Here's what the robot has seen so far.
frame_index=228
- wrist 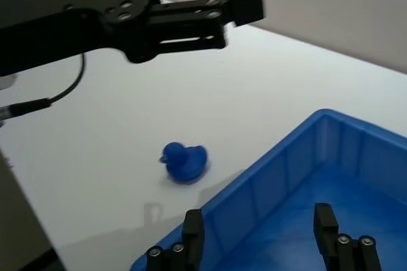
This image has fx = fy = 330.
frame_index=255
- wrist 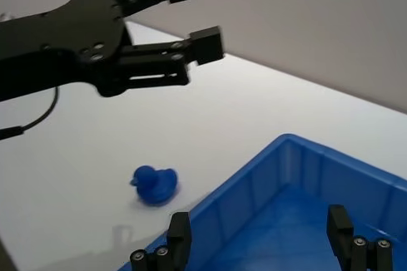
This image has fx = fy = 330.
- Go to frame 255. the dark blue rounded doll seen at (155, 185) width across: 5.3 centimeters.
